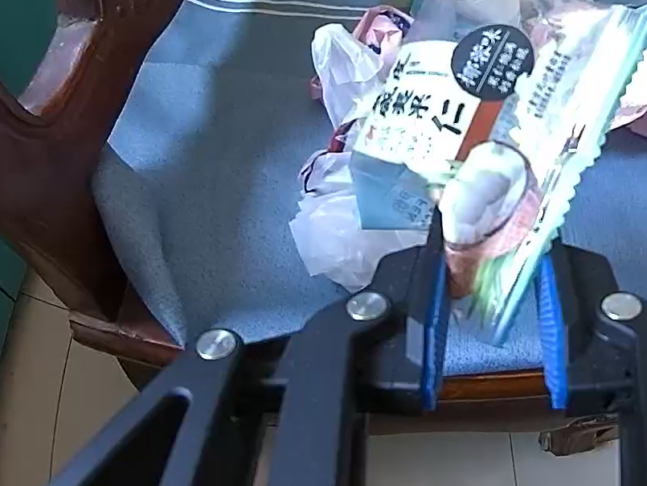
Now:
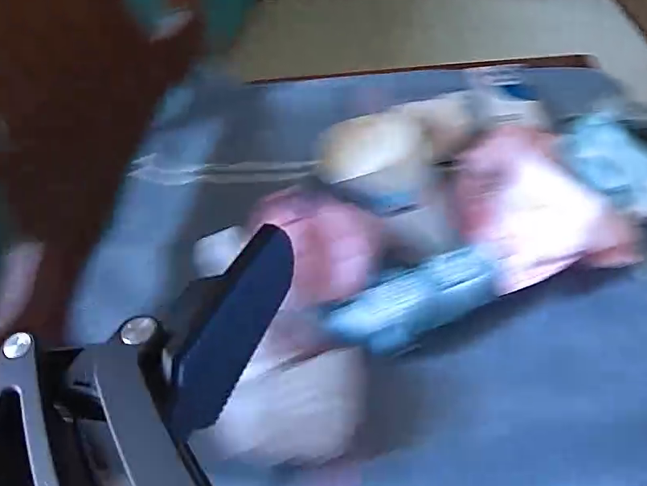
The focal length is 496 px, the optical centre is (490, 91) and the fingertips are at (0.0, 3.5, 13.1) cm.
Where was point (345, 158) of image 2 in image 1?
out of view
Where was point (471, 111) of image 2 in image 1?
out of view
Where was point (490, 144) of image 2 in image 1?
[559, 8]
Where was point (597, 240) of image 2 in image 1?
out of view
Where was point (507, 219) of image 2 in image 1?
[585, 66]
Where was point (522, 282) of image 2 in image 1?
[600, 123]
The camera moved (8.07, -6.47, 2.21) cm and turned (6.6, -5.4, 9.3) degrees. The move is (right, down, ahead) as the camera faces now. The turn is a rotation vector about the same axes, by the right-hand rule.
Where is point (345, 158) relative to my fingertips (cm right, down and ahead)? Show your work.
In image 1: out of view, so can't triangulate
Depth by eye: about 26.5 cm
Right of the camera: about -8.1 cm
Down from the camera: about 3.7 cm
Offset = (right, down, depth) - fingertips = (-8.1, 3.7, 26.5) - (0.0, 3.5, 13.1) = (-8.1, 0.2, 13.4) cm
Between the fingers? no
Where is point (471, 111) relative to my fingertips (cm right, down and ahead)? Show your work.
In image 1: out of view, so can't triangulate
Depth by eye: about 38.3 cm
Right of the camera = (x - centre x) * depth / focal length = (471 - 490) * 38.3 / 496 = -1.5 cm
Down from the camera = (y - centre y) * depth / focal length = (111 - 91) * 38.3 / 496 = 1.5 cm
Offset = (right, down, depth) - fingertips = (-1.5, 1.5, 38.3) - (0.0, 3.5, 13.1) = (-1.5, -2.0, 25.2) cm
Between the fingers? no
